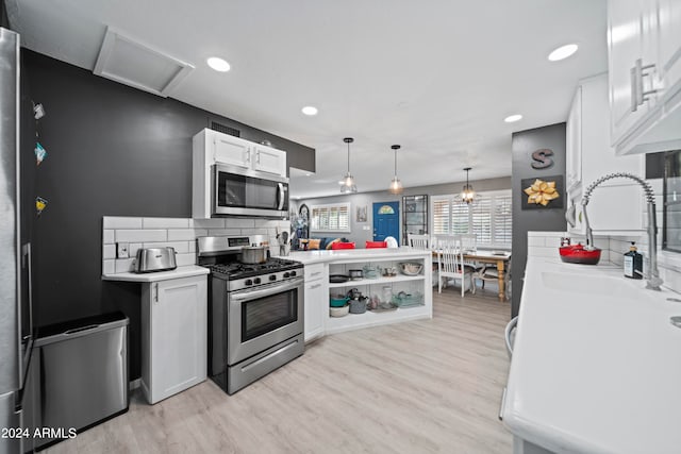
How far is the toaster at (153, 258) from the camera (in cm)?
202.9
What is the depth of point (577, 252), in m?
2.046
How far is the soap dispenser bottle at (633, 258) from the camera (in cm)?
147.6
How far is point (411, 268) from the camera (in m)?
3.473
